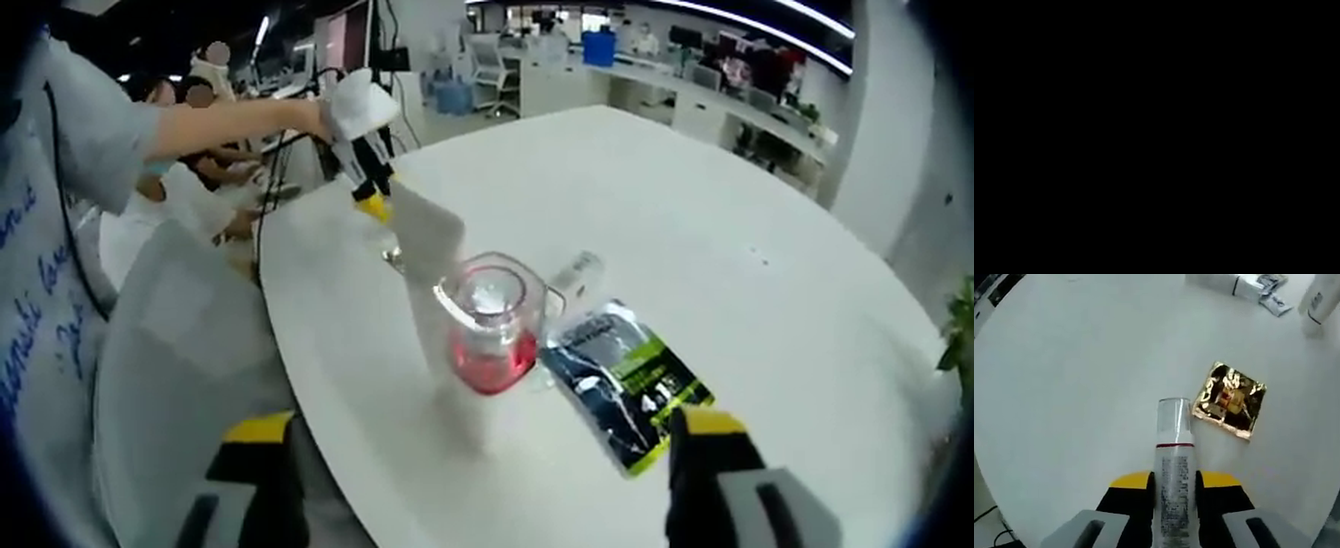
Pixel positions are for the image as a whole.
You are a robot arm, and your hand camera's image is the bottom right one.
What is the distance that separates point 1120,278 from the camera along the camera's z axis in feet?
0.775

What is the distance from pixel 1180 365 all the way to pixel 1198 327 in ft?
0.190

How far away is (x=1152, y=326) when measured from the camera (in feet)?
0.632

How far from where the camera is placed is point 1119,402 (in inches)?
6.77

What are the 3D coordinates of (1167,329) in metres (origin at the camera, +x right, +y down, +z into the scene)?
(0.011, -0.099, 0.189)

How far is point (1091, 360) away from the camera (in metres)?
0.191

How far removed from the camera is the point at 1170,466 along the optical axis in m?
0.110

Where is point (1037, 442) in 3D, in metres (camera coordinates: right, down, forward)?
(-0.153, 0.043, 0.174)

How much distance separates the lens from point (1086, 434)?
0.168m

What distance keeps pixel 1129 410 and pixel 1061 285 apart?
0.364m

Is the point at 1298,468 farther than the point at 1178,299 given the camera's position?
No

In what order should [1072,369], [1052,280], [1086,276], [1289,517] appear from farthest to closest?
1. [1052,280]
2. [1086,276]
3. [1072,369]
4. [1289,517]

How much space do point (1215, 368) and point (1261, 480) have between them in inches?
4.91

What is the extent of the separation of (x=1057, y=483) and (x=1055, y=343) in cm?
19.6

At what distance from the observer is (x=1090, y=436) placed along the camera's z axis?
0.548ft

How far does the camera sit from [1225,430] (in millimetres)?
151

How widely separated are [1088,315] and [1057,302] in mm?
122

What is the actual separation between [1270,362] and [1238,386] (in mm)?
59

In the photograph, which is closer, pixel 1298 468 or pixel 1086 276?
pixel 1298 468

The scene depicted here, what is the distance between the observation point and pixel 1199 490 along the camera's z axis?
3.74 inches

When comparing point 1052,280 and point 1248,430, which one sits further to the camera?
point 1052,280

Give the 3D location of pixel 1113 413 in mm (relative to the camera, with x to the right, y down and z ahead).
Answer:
(-45, 2, 170)

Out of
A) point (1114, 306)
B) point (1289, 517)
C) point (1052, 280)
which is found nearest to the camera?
point (1289, 517)
